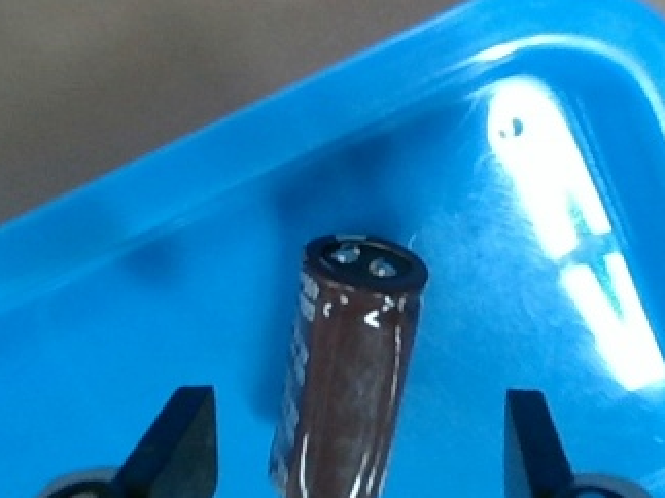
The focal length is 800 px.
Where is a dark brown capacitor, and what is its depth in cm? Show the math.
Pixel: (363, 282)
Edges: (289, 366), (401, 384)
Size in the image = √((401 − 289)² + (384 − 366)²) = 113 px
Real size ≈ 2.5 cm
Depth = focal length × real size ÷ size in the image = 800 × 2.5 ÷ 113 = 17.7 cm
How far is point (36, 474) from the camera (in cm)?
21.0
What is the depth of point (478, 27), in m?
0.15
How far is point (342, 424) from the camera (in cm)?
17.5
